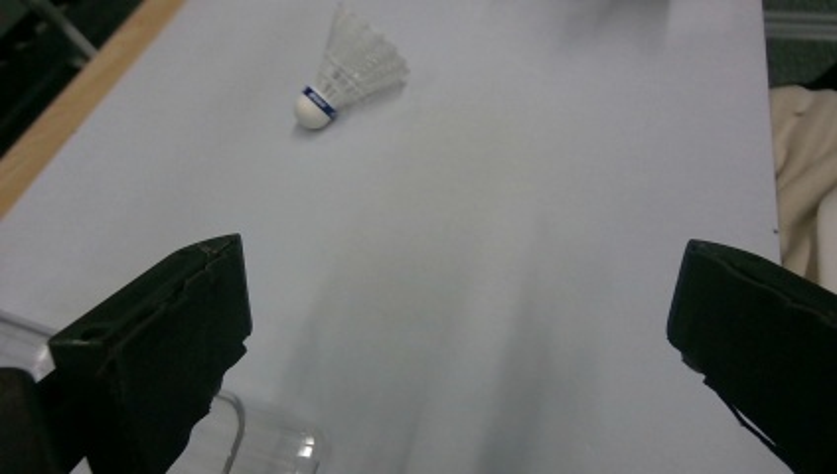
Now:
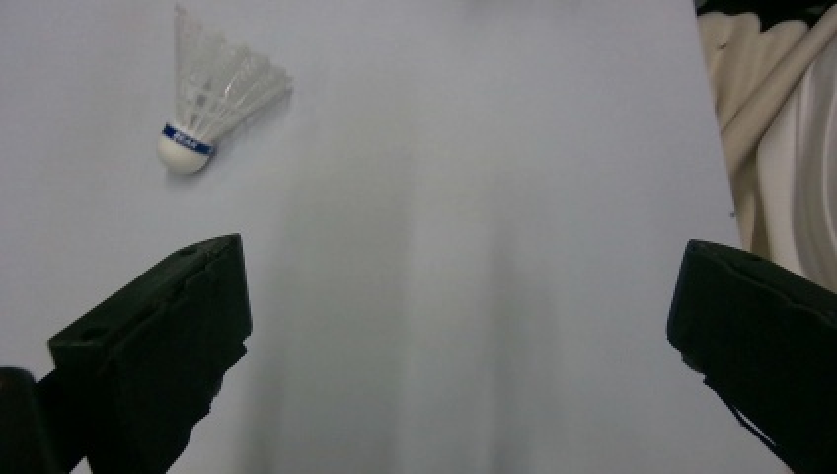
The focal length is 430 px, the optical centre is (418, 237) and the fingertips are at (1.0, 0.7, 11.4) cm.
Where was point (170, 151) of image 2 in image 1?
[304, 106]
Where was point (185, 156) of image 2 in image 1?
[314, 113]
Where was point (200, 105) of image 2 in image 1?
[334, 78]
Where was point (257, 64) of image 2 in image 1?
[387, 50]
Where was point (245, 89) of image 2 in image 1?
[373, 69]
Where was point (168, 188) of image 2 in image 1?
[293, 138]
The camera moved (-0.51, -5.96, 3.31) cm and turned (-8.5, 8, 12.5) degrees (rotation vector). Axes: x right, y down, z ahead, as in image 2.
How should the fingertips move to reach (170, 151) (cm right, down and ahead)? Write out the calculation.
Same point in image 1: (304, 106)
Lens distortion: small
Corrected for the turn = (304, 106) rotated by (8.5, -8, -12.5) degrees = (192, 62)
Shift in y = 62 - 151 = -89 px
Pixels from centre = 62 - 237 = -175 px
Depth = (focal length * move down - pixels from centre * move ahead) / shift = (430 * (-5.96) - (-175) * 3.31) / (-89) = (-2562.8 - (-579.25)) / (-89) = -1983.55 / (-89) = 22.3 cm
Right of the camera = (x - centre x) * depth / focal length = (170 - 418) * 22.3 / 430 = -12.9 cm
Down from the camera = (y - centre y) * depth / focal length = (151 - 237) * 22.3 / 430 = -4.5 cm
Offset = (right, down, depth) - fingertips = (-12.9, -4.5, 22.3) - (1.0, 0.7, 11.4) = (-13.9, -5.2, 10.9) cm
Between the fingers? no
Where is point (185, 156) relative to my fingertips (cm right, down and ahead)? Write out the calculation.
Same point in image 1: (314, 113)
Lens distortion: small
Corrected for the turn = (314, 113) rotated by (8.5, -8, -12.5) degrees = (206, 68)
Shift in y = 68 - 156 = -88 px
Pixels from centre = 68 - 237 = -169 px
Depth = (focal length * move down - pixels from centre * move ahead) / shift = (430 * (-5.96) - (-169) * 3.31) / (-88) = (-2562.8 - (-559.39)) / (-88) = -2003.41 / (-88) = 22.8 cm
Right of the camera = (x - centre x) * depth / focal length = (185 - 418) * 22.8 / 430 = -12.4 cm
Down from the camera = (y - centre y) * depth / focal length = (156 - 237) * 22.8 / 430 = -4.3 cm
Offset = (right, down, depth) - fingertips = (-12.4, -4.3, 22.8) - (1.0, 0.7, 11.4) = (-13.4, -5.0, 11.4) cm
Between the fingers? no
